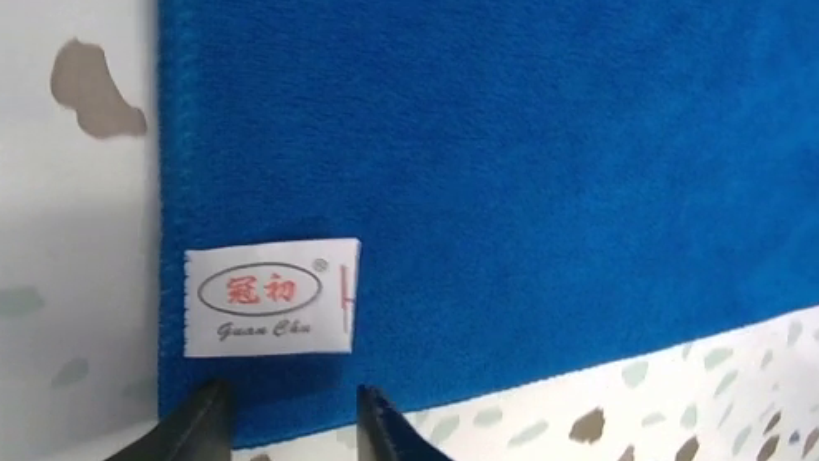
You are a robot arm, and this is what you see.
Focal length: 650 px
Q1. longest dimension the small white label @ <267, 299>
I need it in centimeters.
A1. 4.0 cm

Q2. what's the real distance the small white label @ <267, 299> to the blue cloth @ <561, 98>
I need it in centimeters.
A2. 8.5 cm

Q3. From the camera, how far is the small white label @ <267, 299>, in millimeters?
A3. 144 mm

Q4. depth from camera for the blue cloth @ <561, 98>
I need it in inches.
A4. 6.1 in

